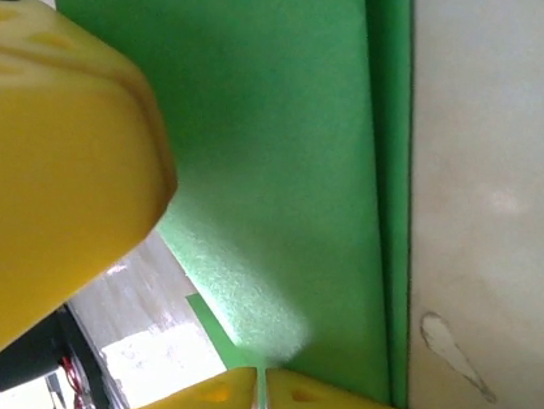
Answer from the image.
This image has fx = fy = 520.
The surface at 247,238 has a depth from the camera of 75 mm.
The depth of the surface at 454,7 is 49 mm.
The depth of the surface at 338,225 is 65 mm.
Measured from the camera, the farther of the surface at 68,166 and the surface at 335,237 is the surface at 335,237.
